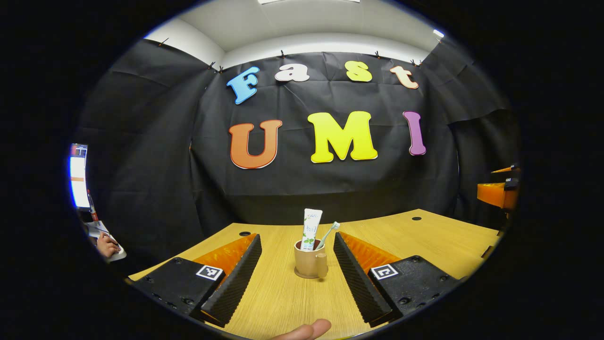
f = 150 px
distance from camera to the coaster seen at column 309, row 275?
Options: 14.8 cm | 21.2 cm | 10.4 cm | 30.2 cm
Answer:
30.2 cm
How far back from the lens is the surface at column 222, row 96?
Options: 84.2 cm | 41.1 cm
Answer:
84.2 cm
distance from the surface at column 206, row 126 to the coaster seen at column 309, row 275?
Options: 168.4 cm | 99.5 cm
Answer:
99.5 cm
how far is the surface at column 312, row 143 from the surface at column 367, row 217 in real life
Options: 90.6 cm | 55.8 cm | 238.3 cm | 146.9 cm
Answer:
55.8 cm
